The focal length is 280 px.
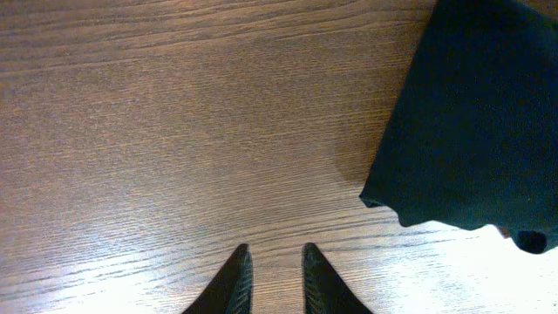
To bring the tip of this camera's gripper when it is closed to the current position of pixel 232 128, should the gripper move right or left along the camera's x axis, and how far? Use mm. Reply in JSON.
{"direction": "left", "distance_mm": 31}

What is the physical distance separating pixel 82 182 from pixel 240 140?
0.116 meters

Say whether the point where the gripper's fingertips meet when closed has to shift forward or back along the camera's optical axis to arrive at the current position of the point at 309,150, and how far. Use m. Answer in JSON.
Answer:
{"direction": "forward", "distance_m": 0.105}

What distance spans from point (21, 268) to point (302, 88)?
0.250 m

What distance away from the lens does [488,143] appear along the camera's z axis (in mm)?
183

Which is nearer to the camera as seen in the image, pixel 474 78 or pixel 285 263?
pixel 474 78

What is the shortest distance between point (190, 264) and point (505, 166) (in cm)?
23.4

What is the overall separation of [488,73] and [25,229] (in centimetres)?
33.6

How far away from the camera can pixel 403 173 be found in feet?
0.628

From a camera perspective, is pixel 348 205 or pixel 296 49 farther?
pixel 348 205

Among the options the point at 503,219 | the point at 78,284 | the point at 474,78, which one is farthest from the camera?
the point at 78,284

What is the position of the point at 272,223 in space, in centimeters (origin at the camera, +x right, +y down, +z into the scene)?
(-0.6, 5.0, 21.3)

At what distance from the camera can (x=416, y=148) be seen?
0.187 m

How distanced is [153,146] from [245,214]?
81 mm

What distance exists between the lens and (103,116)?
0.188 meters

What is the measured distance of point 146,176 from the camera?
0.654 ft

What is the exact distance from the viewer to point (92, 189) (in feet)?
0.657

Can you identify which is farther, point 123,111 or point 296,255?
point 296,255

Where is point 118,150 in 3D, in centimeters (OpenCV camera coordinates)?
(-11.1, -0.5, 19.4)

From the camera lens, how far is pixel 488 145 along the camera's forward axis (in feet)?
0.601

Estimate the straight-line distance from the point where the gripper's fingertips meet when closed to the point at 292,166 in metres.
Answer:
0.111

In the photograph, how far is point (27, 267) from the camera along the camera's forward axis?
213 millimetres

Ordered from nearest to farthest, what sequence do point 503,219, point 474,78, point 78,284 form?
point 474,78 → point 503,219 → point 78,284

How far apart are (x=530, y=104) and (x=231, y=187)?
7.99 inches

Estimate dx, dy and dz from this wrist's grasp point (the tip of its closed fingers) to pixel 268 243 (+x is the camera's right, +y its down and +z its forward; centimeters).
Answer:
(-0.7, 3.3, 12.2)

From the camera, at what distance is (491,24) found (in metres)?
0.173

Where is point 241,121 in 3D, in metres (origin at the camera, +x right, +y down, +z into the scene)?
(-0.026, -0.024, 0.193)
